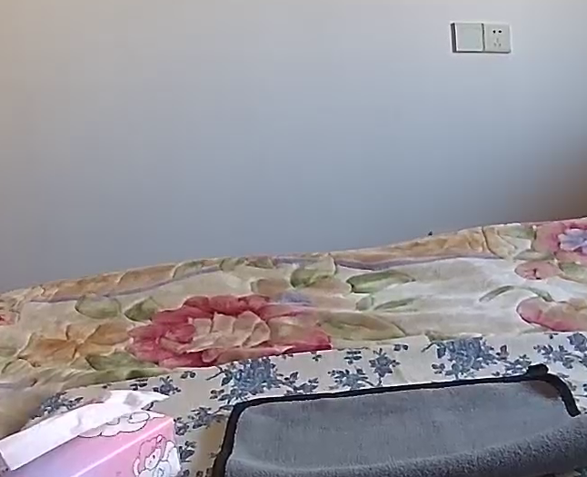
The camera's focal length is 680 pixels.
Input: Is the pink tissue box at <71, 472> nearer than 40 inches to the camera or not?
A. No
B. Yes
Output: B. Yes
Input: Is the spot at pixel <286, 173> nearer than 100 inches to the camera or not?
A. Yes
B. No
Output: A. Yes
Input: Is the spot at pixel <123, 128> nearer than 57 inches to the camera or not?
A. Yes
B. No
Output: B. No
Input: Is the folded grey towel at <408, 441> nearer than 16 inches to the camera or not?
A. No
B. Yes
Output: A. No
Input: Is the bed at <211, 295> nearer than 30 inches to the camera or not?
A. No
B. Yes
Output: A. No
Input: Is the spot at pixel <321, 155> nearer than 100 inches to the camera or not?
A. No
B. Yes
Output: B. Yes
